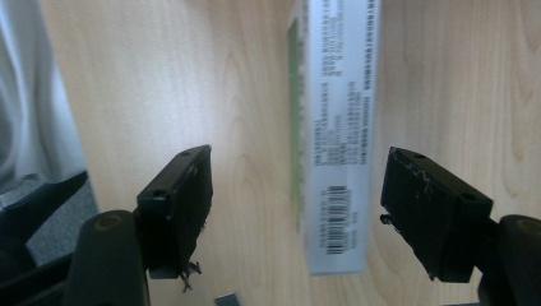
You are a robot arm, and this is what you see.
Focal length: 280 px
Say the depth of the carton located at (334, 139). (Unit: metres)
0.124 m.
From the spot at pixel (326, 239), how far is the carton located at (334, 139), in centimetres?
4.9 cm.
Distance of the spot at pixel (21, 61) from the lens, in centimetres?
21.2 cm.
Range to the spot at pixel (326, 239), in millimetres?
135 mm.
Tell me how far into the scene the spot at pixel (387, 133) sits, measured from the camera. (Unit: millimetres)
219 mm.
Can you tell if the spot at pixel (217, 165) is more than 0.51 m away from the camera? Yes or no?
No.
